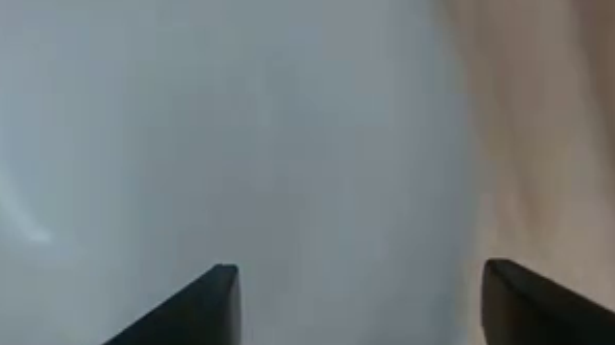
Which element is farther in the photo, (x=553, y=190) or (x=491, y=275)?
(x=553, y=190)

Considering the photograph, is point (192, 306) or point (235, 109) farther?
point (235, 109)

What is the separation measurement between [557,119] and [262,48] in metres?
0.068

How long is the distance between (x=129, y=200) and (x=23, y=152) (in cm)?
2.8

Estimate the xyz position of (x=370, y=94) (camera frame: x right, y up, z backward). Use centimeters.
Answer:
(1.4, 1.8, -15.3)

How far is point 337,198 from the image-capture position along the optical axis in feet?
0.519

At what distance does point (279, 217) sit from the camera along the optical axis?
0.160 m

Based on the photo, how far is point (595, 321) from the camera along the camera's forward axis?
0.268 ft

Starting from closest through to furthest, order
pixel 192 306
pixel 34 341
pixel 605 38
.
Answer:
pixel 192 306 → pixel 605 38 → pixel 34 341

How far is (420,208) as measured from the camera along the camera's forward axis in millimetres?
157

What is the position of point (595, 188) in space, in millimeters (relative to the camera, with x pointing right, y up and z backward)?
(65, -4, -153)

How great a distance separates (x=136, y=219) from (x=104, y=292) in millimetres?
21

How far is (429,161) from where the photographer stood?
15.5cm

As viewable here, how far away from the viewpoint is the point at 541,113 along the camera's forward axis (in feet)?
0.496

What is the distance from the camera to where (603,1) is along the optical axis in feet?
0.474

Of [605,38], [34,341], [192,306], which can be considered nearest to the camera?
[192,306]

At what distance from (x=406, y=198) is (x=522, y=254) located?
0.031 m

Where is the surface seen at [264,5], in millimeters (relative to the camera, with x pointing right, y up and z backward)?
(-10, 37, -151)

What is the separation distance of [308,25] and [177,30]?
30 mm

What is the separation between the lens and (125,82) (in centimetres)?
15.7

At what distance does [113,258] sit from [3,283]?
2.9 centimetres

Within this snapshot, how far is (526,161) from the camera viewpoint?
154 mm
